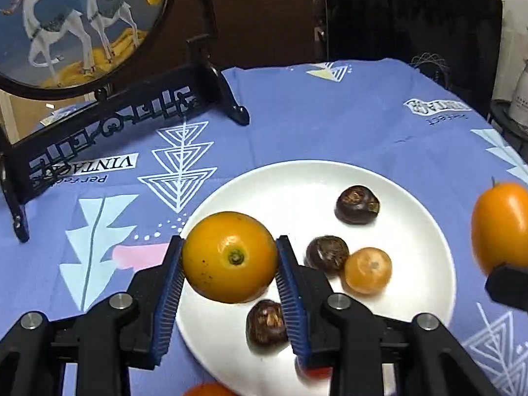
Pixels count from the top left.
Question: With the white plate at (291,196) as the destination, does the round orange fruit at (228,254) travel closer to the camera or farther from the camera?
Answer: Farther.

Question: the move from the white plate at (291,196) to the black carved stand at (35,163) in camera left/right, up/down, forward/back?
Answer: Left 35.1 cm, up 3.8 cm, forward 5.2 cm.

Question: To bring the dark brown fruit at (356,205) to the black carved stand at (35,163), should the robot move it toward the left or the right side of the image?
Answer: Left.

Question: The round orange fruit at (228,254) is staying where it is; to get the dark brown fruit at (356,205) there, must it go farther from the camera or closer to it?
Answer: Closer.

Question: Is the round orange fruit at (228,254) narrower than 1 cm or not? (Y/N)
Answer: N.

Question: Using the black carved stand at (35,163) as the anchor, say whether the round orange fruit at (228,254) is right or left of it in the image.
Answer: Right.

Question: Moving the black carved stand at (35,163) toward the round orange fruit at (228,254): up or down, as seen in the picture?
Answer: Down.

